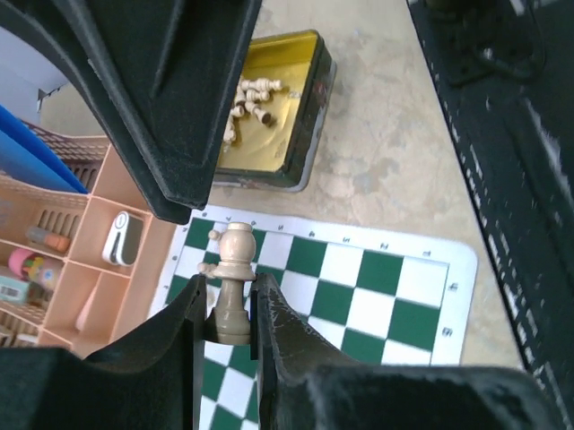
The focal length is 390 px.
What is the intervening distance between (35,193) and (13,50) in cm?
37.9

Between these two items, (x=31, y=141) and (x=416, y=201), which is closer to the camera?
(x=416, y=201)

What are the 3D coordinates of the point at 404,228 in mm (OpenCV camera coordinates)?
(107, 13, 363)

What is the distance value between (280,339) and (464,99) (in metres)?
0.362

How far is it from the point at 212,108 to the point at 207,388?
1.144 feet

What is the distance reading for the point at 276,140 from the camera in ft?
1.503

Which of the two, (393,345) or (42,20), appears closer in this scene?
(42,20)

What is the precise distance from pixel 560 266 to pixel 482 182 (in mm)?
88

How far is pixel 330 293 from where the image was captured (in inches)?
14.61

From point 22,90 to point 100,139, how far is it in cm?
46.4

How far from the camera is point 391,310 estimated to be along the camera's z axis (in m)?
0.343

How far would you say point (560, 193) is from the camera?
12.39 inches

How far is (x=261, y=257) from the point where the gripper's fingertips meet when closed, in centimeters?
27.0

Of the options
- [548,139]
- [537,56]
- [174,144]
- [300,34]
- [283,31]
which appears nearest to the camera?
[174,144]

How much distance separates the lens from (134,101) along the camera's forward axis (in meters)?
0.113

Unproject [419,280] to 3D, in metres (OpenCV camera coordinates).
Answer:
(0.114, 0.057, 0.342)

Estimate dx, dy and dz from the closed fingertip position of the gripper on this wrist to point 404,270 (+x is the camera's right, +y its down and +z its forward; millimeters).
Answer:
(123, 23, 203)

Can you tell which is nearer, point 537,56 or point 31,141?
point 537,56

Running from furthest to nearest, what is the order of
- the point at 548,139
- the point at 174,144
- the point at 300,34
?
the point at 300,34 > the point at 548,139 > the point at 174,144

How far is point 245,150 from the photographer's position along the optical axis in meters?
0.475

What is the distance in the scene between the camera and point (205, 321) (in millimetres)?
124

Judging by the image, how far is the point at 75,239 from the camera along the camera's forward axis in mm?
431

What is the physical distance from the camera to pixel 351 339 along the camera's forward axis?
0.349 m

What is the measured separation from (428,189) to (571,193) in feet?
0.342

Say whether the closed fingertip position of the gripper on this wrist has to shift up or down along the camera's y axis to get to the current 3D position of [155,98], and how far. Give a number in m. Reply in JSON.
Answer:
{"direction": "up", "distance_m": 0.062}

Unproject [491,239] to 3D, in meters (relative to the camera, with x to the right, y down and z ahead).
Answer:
(0.167, 0.020, 0.328)

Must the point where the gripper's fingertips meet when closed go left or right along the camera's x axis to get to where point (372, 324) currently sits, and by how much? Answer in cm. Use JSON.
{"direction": "right", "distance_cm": 9.4}
